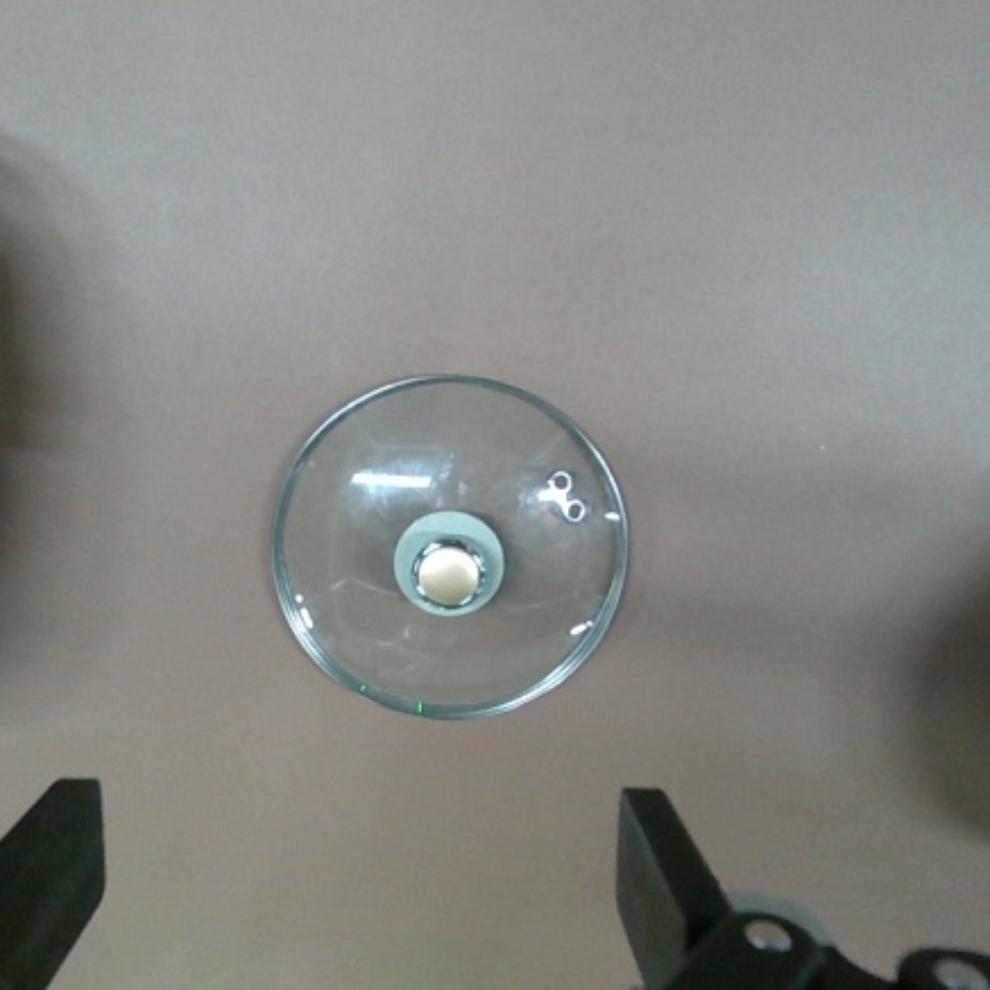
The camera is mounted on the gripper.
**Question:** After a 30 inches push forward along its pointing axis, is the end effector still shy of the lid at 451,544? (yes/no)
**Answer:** No.

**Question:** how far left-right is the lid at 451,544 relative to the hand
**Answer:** Measured left/right from the fingertips, the lid at 451,544 sits 0.031 meters right.

